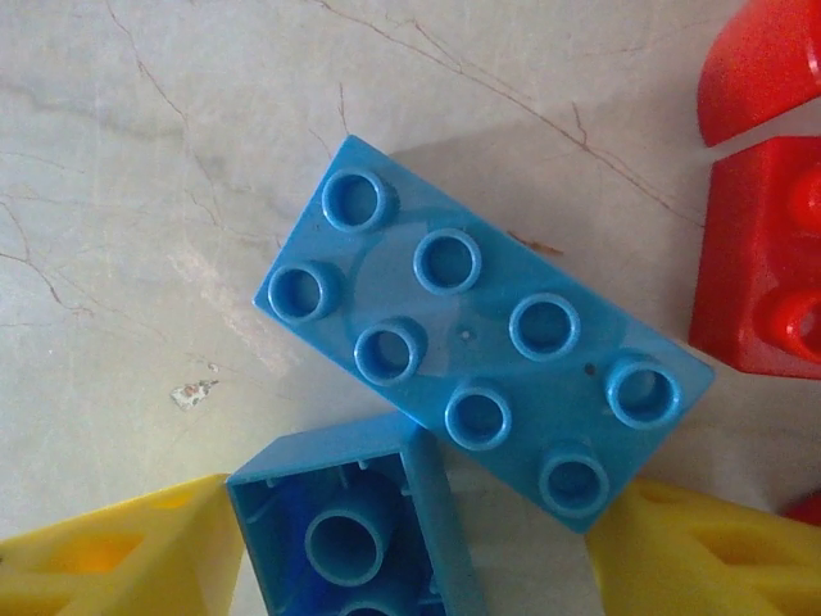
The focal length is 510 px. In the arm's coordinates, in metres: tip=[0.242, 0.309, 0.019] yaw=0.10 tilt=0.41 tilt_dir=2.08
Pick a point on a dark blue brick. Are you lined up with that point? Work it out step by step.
Dark blue brick: pixel (348, 526)
Spot straight below the gripper: (412, 499)
Offset right in the picture ≈ -0.009 m
Offset up in the picture ≈ 0.000 m
Picture right, in the arm's axes = (cos(yaw), sin(yaw)) = (cos(0.10), sin(0.10)) = (0.995, 0.100)
Picture up, in the arm's axes = (-sin(yaw), cos(yaw)) = (-0.100, 0.995)
Move = offset right × picture right + offset up × picture up = -0.009 × (0.995, 0.100) + 0.000 × (-0.100, 0.995) = (-0.009, -0.001) m
New position = tip + move = (0.242, 0.309) + (-0.009, -0.001) = (0.233, 0.308) m
Distance to move = √((-0.009)² + (-0.001)²) = 0.009 m
Lined up (within 0.02 m)? 0.009 < 0.02, so yes
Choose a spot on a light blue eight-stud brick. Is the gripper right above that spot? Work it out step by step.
Light blue eight-stud brick: pixel (481, 404)
Spot straight below the gripper: (412, 499)
Offset right in the picture ≈ 0.012 m
Offset up in the picture ≈ 0.024 m
Picture right, in the arm's axes = (cos(yaw), sin(yaw)) = (cos(0.10), sin(0.10)) = (0.995, 0.100)
Picture up, in the arm's axes = (-sin(yaw), cos(yaw)) = (-0.100, 0.995)
Move = offset right × picture right + offset up × picture up = 0.012 × (0.995, 0.100) + 0.024 × (-0.100, 0.995) = (0.010, 0.025) m
New position = tip + move = (0.242, 0.309) + (0.010, 0.025) = (0.252, 0.334) m
Distance to move = √(0.010² + 0.025²) = 0.027 m
Lined up (within 0.02 m)? 0.027 ≥ 0.02, so no
